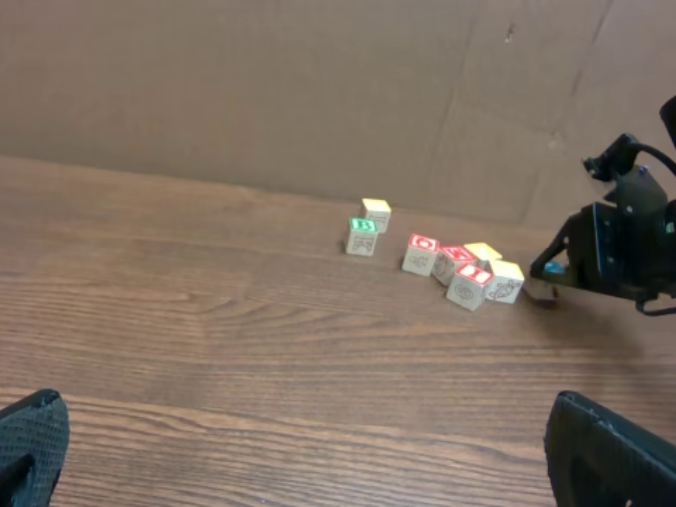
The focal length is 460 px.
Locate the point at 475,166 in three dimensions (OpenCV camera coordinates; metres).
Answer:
(0.178, -0.113, 0.615)

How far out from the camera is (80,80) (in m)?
0.543

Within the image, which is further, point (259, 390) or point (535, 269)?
point (535, 269)

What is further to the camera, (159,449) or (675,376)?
(675,376)

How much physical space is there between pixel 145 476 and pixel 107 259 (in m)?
0.231

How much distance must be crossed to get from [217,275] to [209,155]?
240mm

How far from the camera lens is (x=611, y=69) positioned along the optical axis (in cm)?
55.9

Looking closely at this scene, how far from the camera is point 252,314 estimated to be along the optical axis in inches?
14.98

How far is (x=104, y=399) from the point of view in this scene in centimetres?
28.0

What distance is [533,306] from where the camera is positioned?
0.475m

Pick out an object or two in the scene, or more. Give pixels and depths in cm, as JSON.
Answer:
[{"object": "cardboard wall", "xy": [272, 85], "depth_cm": 55.4}]

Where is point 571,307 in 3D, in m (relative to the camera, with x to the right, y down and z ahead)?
(0.236, 0.055, 0.485)

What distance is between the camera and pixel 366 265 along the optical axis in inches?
19.10

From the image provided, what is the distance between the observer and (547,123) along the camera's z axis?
1.932 ft

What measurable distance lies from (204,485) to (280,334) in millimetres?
138

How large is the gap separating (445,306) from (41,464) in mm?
396

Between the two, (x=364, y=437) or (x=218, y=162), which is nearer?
(x=364, y=437)

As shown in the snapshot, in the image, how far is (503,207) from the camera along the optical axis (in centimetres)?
64.7
